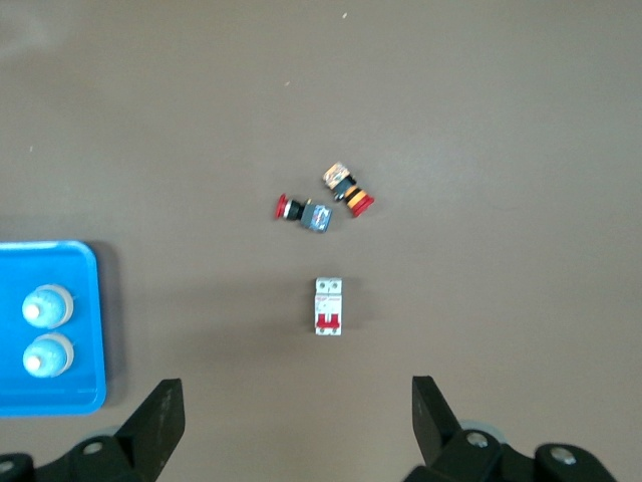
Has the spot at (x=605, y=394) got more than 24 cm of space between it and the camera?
yes
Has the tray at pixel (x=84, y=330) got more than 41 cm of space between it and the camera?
yes
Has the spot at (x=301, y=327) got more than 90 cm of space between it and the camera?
no
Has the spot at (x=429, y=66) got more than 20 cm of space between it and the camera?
yes
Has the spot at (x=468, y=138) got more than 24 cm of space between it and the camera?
yes
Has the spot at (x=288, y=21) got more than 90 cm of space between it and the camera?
no
